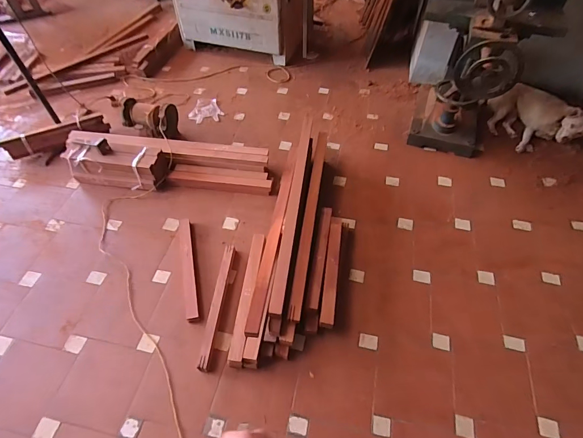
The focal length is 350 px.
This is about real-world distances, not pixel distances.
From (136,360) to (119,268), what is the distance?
47.7cm

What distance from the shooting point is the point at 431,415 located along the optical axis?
1.312 m

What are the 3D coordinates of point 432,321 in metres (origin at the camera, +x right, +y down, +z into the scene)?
(0.630, 0.460, 1.556)

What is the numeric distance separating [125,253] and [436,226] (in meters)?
1.586

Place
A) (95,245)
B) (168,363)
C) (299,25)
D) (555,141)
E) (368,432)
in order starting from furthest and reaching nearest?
(299,25) > (555,141) > (95,245) > (168,363) > (368,432)

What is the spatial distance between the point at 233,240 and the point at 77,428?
0.948 m

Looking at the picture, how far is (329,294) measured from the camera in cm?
148.4

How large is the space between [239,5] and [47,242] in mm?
1944

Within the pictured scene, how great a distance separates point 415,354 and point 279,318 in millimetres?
588

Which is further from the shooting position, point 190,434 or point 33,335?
point 33,335

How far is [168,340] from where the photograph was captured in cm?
144.3

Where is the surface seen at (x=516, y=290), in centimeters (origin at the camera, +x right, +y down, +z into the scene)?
(103.0, 32.8, 159.1)

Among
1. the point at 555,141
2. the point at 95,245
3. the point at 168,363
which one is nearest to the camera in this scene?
the point at 168,363

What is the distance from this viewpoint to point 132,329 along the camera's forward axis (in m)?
1.482

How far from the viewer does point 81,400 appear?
52.13 inches

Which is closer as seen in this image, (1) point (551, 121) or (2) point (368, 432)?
(2) point (368, 432)

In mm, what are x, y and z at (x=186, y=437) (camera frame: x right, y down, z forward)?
(-376, 782, 1246)

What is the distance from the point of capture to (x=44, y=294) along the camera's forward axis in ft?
5.165

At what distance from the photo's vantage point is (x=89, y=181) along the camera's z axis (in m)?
1.940

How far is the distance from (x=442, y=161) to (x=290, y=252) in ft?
3.866

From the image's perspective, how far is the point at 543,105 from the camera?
7.016 ft

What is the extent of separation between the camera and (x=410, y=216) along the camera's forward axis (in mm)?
1858

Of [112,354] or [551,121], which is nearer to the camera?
[112,354]
